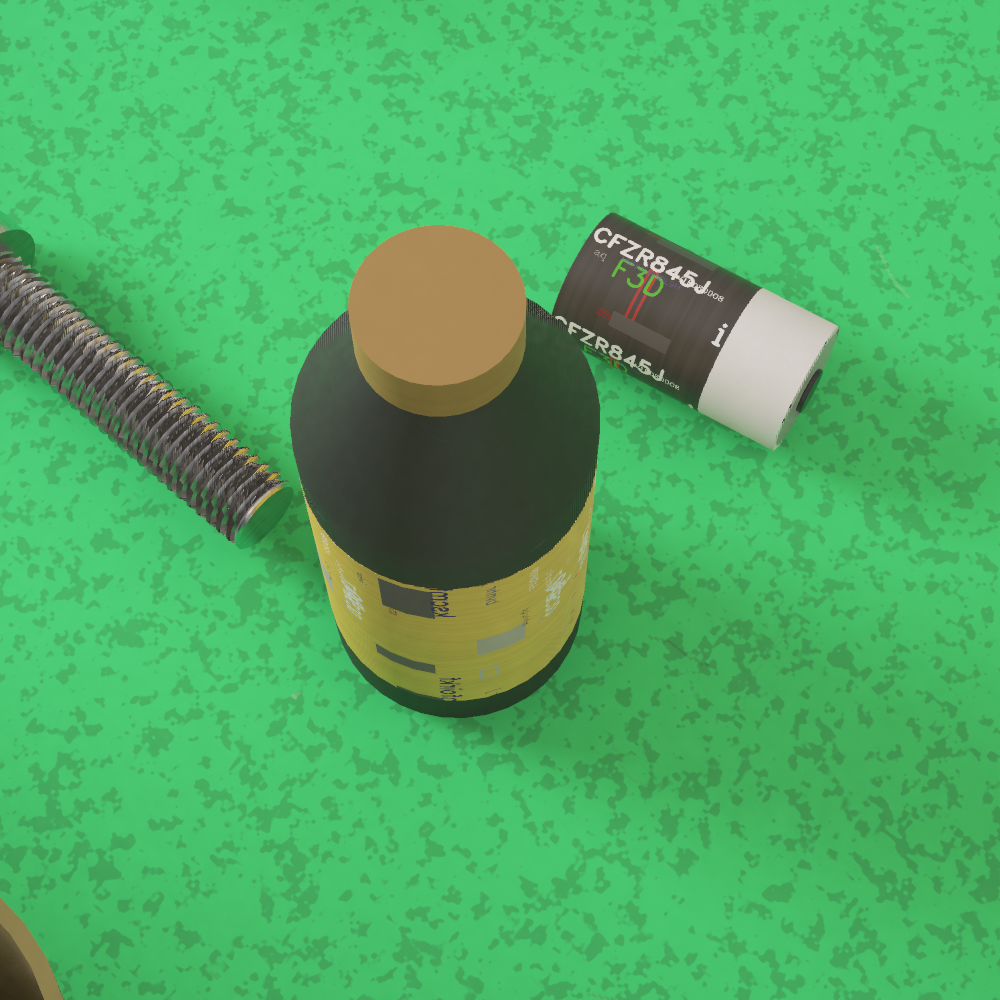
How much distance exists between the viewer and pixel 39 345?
50.2 centimetres

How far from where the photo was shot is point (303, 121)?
1.803ft

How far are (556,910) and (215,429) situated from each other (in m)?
0.135

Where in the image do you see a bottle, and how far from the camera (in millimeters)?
(449, 474), 378 millimeters

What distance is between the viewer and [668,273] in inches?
19.55

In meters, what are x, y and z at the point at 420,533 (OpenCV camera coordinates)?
(-0.014, 0.006, 0.387)

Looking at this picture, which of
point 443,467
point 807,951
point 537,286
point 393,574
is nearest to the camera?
point 443,467

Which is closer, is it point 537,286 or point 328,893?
point 328,893

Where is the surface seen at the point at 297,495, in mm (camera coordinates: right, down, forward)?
(-49, -1, 512)

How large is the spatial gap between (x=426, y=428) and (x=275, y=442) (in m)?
0.152

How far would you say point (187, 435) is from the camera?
49.4 centimetres

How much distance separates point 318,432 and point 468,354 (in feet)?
0.154

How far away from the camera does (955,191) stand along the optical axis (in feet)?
1.776

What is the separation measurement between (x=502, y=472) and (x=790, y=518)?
146 millimetres

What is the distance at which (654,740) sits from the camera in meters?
0.490

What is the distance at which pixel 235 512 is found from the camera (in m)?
0.487

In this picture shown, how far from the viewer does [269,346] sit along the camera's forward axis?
0.527 meters

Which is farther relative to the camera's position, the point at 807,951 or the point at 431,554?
the point at 807,951
